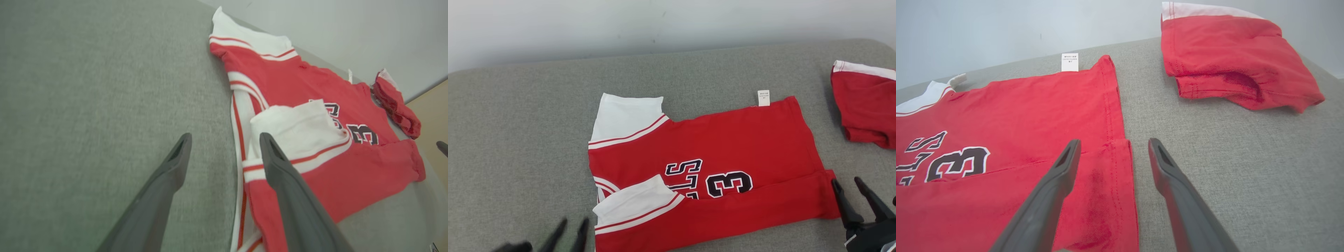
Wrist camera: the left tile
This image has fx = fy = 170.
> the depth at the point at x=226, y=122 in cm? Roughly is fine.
15cm from the camera.
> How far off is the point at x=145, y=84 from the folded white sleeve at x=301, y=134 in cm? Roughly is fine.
14cm or so.
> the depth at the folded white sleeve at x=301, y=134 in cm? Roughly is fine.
Roughly 16cm.
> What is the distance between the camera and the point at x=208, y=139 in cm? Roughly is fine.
It's roughly 13cm from the lens.
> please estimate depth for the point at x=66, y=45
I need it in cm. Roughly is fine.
Around 12cm.
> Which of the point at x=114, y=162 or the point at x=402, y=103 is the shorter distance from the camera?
the point at x=114, y=162
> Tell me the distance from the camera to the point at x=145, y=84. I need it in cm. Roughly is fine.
13cm, roughly.
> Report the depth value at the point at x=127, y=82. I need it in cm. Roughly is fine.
Roughly 13cm from the viewpoint.
